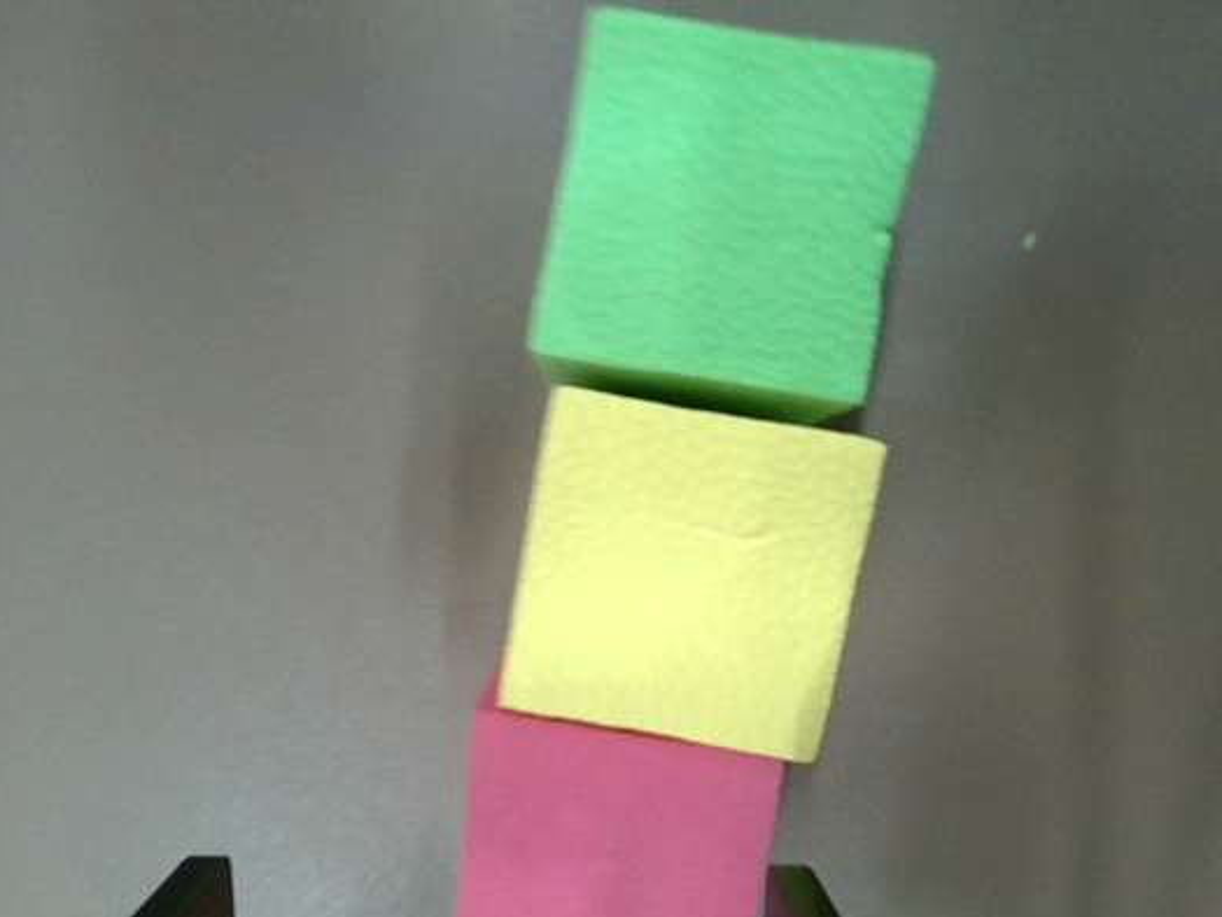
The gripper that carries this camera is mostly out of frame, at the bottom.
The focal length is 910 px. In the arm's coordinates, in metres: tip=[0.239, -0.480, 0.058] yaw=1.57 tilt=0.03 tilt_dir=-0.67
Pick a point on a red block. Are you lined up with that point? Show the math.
Red block: pixel (614, 866)
Where the gripper would land: (504, 892)
Error right in the image ≈ 0.021 m
Error up in the image ≈ 0.005 m
Image right, in the arm's axes = (cos(yaw), sin(yaw)) = (cos(1.57), sin(1.57)) = (0.001, 1.000)
Image up, in the arm's axes = (-sin(yaw), cos(yaw)) = (-1.000, 0.001)
Move = error right × image right + error up × image up = 0.021 × (0.001, 1.000) + 0.005 × (-1.000, 0.001) = (-0.005, 0.021) m
Target = tip + move = (0.239, -0.480) + (-0.005, 0.021) = (0.234, -0.459) m
Length of the move = √((-0.005)² + 0.021²) = 0.022 m
Lined up (within 0.02 m)? 0.022 ≥ 0.02, so no
